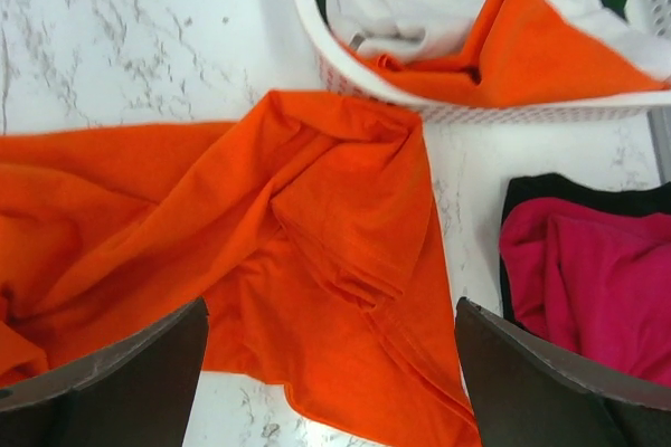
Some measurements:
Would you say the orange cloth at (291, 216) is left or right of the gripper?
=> Left
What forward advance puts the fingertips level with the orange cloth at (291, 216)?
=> 120 mm
